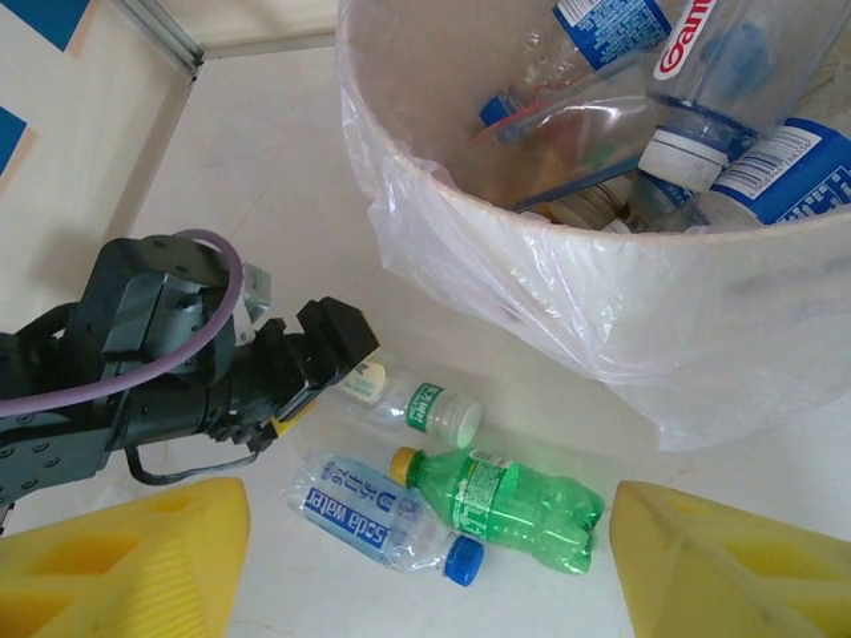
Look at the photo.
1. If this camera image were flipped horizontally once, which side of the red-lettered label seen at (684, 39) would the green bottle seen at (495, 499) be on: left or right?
Right
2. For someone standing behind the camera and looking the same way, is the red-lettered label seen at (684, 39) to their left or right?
Right
